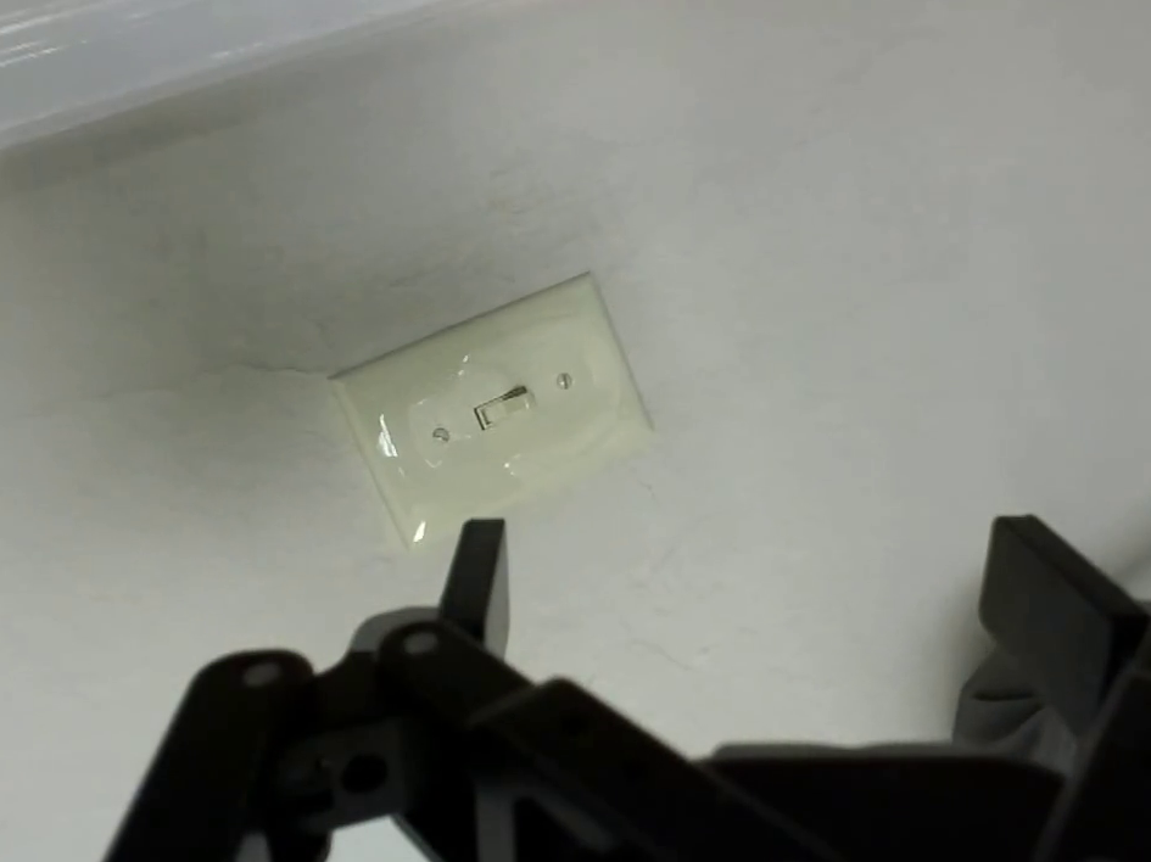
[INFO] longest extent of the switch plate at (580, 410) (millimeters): 123
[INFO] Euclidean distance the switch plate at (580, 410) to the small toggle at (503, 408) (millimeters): 35
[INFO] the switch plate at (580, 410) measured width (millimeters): 83
